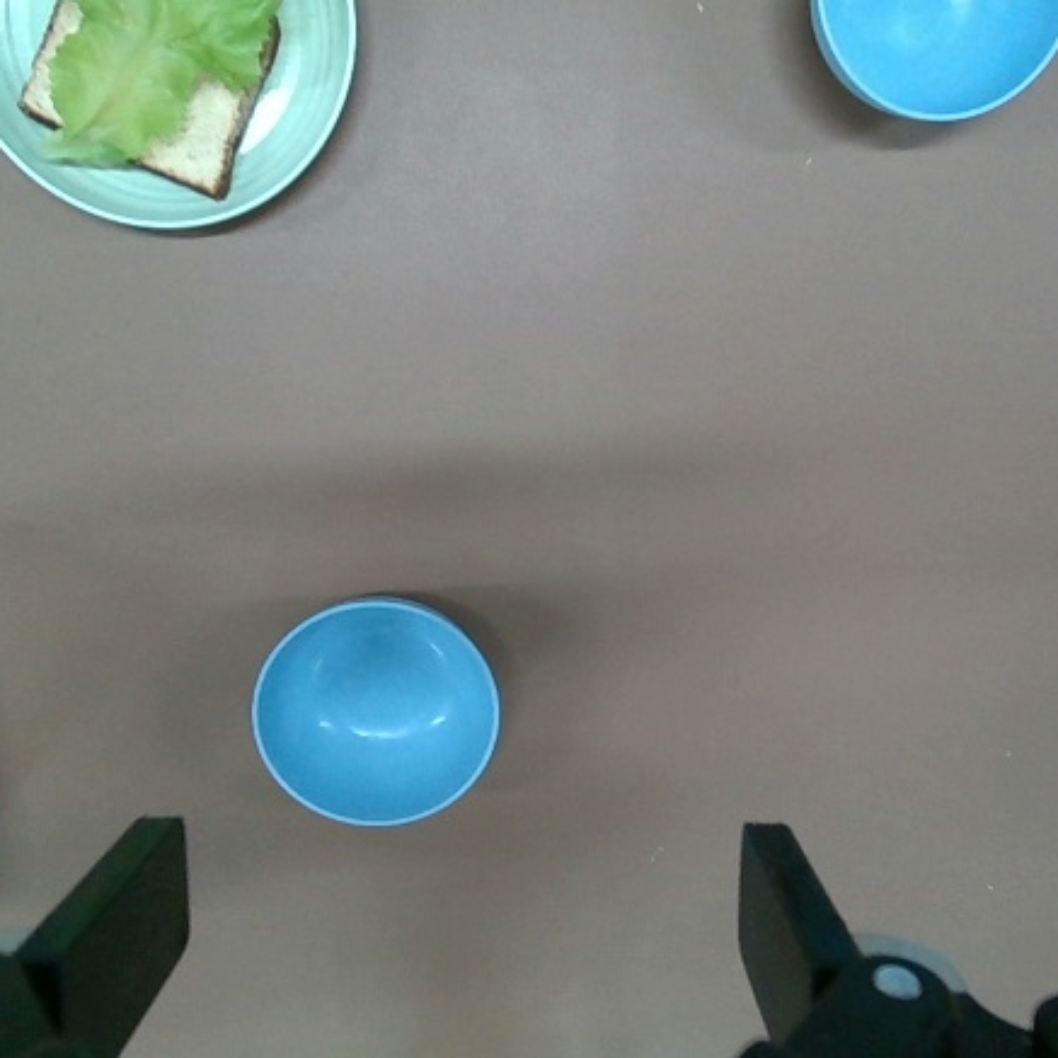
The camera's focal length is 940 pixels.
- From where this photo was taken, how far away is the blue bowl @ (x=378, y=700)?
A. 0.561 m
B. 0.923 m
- A. 0.561 m
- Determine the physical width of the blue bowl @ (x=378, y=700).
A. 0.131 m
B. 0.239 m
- A. 0.131 m
